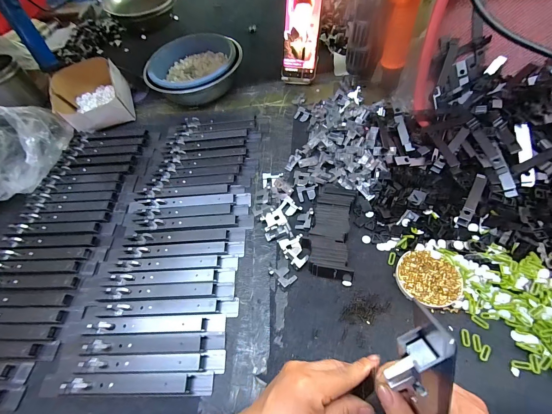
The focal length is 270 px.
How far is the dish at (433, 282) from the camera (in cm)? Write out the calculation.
Edge pixels: (395, 279), (462, 279)
True size ~ 8.8 cm
Size in pixels = 462 - 395 = 67 px
Distance = focal length * true size / size in pixels = 270 * 8.8 / 67 = 35.5 cm
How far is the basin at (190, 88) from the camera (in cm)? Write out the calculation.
Edge pixels: (144, 67), (238, 67)
True size ~ 23.1 cm
Size in pixels = 238 - 144 = 94 px
Distance = focal length * true size / size in pixels = 270 * 23.1 / 94 = 66.4 cm
